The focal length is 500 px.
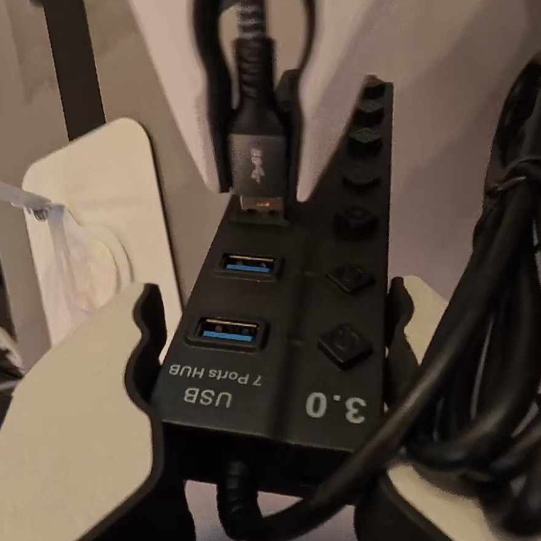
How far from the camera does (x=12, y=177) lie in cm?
48.8

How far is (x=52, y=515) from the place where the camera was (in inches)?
2.53

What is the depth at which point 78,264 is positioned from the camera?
429 millimetres

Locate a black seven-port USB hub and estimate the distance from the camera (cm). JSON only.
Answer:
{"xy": [281, 344], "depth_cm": 10.3}

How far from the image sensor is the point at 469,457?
2.57 inches

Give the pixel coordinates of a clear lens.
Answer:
(84, 268)

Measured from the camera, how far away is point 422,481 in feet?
0.230

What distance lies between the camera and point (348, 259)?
0.410ft

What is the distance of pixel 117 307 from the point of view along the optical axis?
113 mm

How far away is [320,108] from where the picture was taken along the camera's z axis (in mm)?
115
